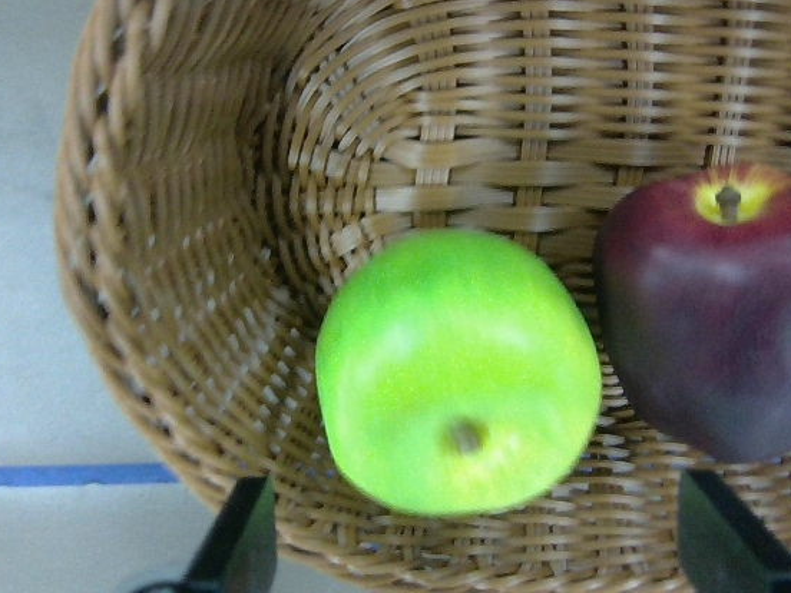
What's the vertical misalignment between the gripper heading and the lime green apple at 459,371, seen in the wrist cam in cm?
up by 2.6
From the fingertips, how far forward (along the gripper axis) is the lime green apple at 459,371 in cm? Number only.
0.9
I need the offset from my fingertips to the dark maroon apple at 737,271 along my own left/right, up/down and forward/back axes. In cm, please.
right by 7.1, then up by 5.0, then forward by 2.0
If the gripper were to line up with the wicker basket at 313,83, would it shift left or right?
left
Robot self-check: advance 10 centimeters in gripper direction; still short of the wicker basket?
nope
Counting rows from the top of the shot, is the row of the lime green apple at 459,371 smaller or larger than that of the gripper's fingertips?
smaller
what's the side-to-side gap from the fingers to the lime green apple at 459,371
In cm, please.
left by 0.3
